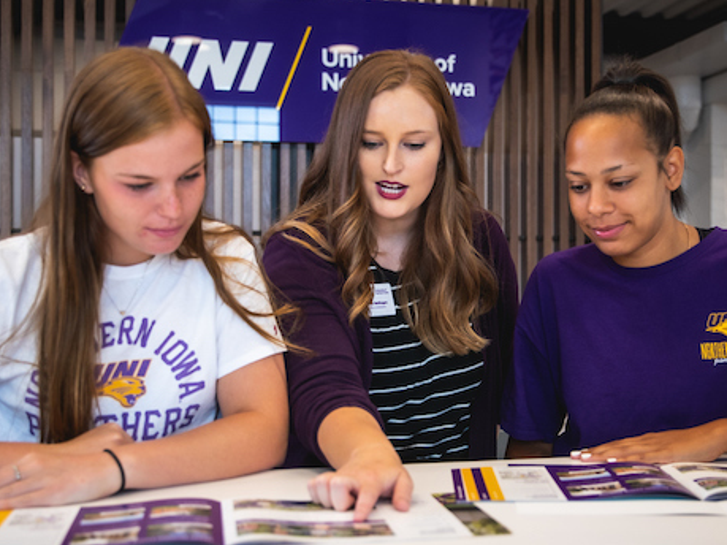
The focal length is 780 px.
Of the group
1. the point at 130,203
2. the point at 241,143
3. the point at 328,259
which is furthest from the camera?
the point at 241,143

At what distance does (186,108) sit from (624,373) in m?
1.02

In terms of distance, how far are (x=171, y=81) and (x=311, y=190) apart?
50 cm

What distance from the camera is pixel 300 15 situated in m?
3.74

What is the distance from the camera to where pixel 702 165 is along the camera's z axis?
7.24m

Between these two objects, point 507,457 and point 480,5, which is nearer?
point 507,457

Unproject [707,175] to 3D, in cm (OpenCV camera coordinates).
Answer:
(321, -91, 719)

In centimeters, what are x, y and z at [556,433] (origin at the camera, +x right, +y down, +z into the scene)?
(44, 37, 176)

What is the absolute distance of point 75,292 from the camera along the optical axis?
1.37m

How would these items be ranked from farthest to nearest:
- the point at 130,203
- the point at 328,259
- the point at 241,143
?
the point at 241,143 > the point at 328,259 > the point at 130,203

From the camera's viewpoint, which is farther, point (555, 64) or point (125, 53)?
point (555, 64)

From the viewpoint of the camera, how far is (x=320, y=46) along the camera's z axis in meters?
3.76

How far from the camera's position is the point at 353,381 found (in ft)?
4.76

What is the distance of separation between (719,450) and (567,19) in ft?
10.5

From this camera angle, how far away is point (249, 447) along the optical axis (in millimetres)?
1298

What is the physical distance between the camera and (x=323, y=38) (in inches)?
148

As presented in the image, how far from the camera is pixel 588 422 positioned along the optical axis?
1.64 meters

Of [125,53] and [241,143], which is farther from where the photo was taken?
[241,143]

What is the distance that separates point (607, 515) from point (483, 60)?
3177 mm

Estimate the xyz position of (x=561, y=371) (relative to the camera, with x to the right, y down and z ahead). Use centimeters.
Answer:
(44, 22, 173)

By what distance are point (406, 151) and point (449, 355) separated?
0.46 meters

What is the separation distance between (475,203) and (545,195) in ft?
7.57

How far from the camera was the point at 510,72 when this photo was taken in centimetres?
407
